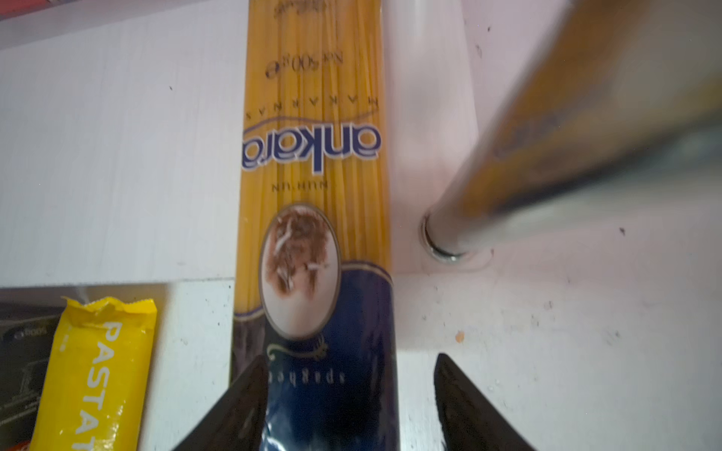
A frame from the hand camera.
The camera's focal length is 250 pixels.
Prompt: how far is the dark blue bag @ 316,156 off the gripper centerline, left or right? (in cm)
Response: 1.8 centimetres left

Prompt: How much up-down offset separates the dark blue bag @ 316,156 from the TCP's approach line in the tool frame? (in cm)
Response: 6.0 centimetres up

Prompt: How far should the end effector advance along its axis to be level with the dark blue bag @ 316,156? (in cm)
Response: ~6.4 centimetres

